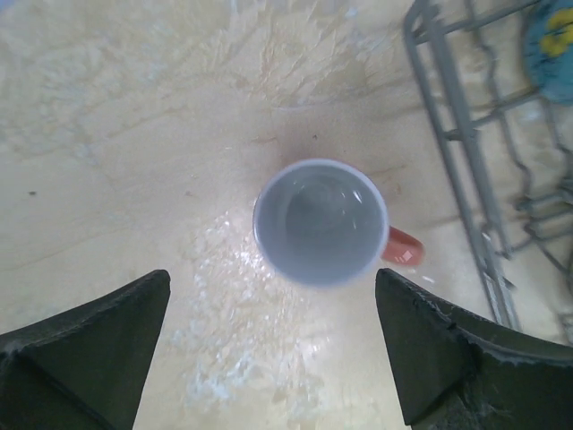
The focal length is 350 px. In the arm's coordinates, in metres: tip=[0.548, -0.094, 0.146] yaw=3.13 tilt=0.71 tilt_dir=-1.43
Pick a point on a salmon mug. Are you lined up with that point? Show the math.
Salmon mug: pixel (323, 230)
Where the gripper would land, going straight down: (284, 255)
Error right in the picture ≈ 0.019 m
Error up in the picture ≈ 0.000 m
Picture right, in the arm's axes = (cos(yaw), sin(yaw)) = (cos(3.13), sin(3.13)) = (-1.000, 0.012)
Picture up, in the arm's axes = (-sin(yaw), cos(yaw)) = (-0.012, -1.000)
Move = error right * picture right + error up * picture up = 0.019 * (-1.000, 0.012) + 0.000 * (-0.012, -1.000) = (-0.019, 0.000) m
Goal = tip + move = (0.548, -0.094) + (-0.019, 0.000) = (0.529, -0.094) m
Length of the move = sqrt((-0.019)^2 + 0.000^2) = 0.019 m
Lined up (within 0.02 m)? 0.019 < 0.02, so yes
